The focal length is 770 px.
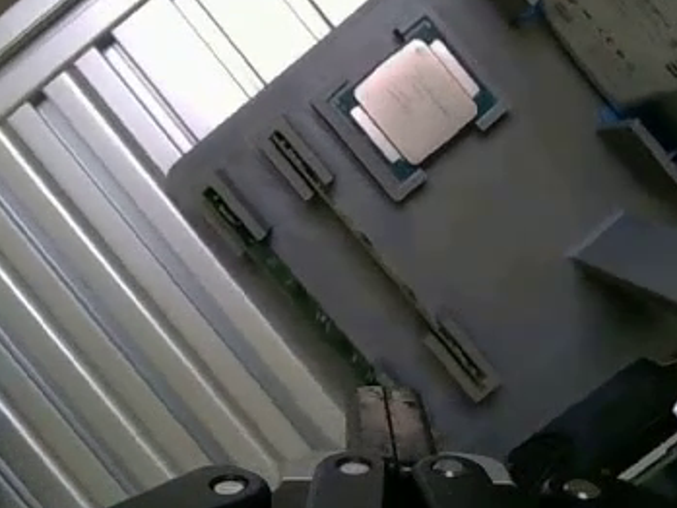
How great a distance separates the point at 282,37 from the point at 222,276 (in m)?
0.111

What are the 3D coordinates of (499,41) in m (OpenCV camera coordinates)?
(0.070, -0.093, 0.329)

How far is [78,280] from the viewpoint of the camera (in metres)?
0.351

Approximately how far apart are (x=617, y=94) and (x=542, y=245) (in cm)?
7.2

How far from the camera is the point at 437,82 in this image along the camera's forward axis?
1.040 ft

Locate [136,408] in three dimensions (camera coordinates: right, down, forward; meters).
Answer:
(-0.093, 0.070, 0.355)

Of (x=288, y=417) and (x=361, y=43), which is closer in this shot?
(x=361, y=43)

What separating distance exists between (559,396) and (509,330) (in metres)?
0.037

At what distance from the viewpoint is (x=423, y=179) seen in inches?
12.80

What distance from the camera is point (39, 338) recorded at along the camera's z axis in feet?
1.151

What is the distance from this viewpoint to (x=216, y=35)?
0.338m

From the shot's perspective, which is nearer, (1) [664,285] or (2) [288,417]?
(1) [664,285]

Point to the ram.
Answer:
(386, 264)

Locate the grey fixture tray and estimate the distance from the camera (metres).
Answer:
(536, 185), 0.337 metres

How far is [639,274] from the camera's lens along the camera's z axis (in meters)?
0.272

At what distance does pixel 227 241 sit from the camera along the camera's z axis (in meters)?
0.345

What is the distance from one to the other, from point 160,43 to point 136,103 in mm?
29

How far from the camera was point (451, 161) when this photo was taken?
0.335 metres

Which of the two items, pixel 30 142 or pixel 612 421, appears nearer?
pixel 612 421
